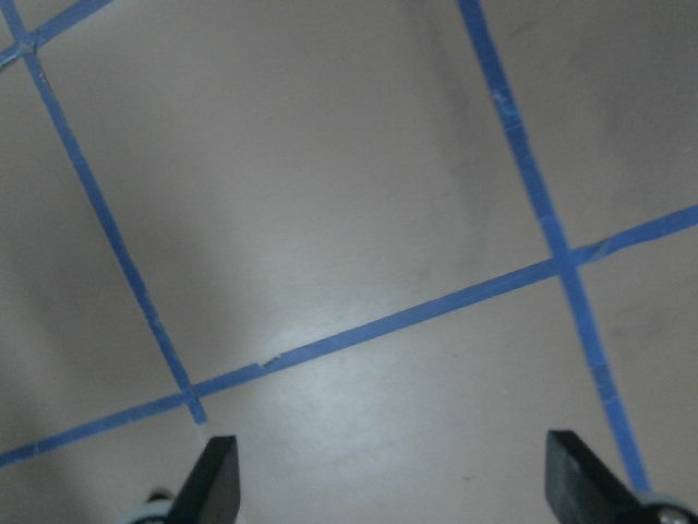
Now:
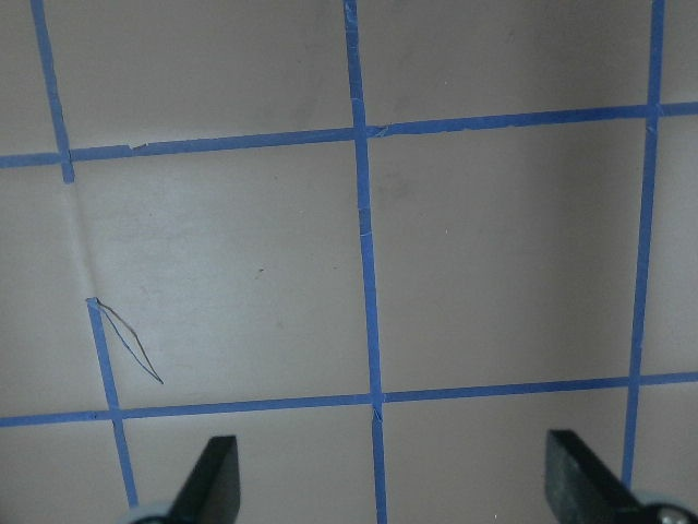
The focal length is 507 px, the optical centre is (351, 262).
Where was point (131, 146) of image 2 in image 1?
[260, 364]
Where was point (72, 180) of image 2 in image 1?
[204, 420]
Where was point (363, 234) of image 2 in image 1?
[608, 400]
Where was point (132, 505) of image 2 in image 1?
out of view
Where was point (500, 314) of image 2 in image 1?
out of view
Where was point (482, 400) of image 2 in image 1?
out of view
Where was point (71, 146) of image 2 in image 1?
[193, 381]
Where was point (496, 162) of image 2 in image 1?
out of view
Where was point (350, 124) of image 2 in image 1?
[546, 255]
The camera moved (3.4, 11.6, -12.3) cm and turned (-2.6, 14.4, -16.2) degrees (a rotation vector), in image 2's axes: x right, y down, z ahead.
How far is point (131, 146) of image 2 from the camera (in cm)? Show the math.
In image 1: (260, 364)
Lens distortion: small
Corrected for the turn = (260, 364) rotated by (2.6, -14.4, 16.2) degrees = (97, 298)
Disparity in y = 298 - 146 = 152 px
Pixels from centre = 298 - 262 = 36 px
Depth = (focal length * move down - pixels from centre * move ahead) / disparity = (507 * 11.6 - 36 * (-12.3)) / 152 = (5881.2 - (-442.8)) / 152 = 6324 / 152 = 41.6 cm
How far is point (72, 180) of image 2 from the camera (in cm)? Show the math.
In image 1: (204, 420)
Lens distortion: small
Corrected for the turn = (204, 420) rotated by (2.6, -14.4, 16.2) degrees = (14, 342)
Disparity in y = 342 - 180 = 162 px
Pixels from centre = 342 - 262 = 80 px
Depth = (focal length * move down - pixels from centre * move ahead) / disparity = (507 * 11.6 - 80 * (-12.3)) / 162 = (5881.2 - (-984)) / 162 = 6865.2 / 162 = 42.4 cm
